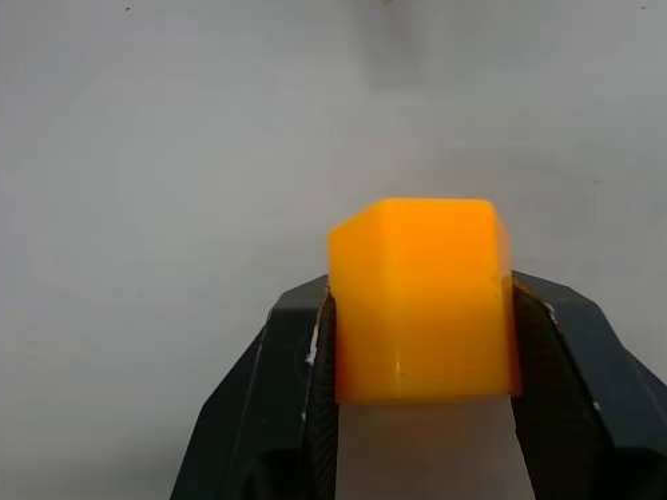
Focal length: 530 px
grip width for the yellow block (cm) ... 2.7
